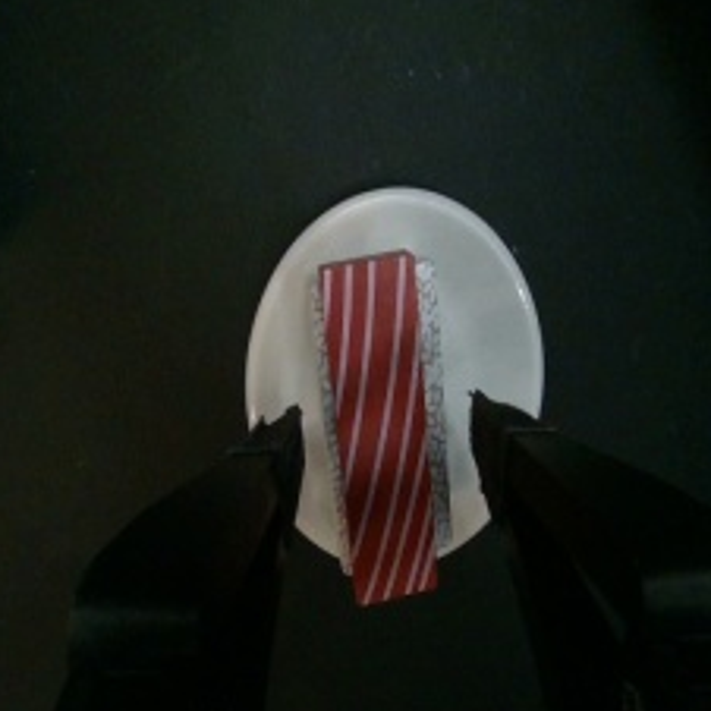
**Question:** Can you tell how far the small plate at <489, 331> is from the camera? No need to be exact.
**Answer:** Roughly 22cm.

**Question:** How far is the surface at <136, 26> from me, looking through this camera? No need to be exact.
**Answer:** Roughly 20cm.

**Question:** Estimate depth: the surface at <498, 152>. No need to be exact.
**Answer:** Roughly 21cm.

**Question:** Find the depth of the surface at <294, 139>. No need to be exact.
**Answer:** Roughly 21cm.

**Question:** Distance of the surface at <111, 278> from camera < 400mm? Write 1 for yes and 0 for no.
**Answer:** 1

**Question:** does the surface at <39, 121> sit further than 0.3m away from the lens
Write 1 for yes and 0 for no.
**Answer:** 0

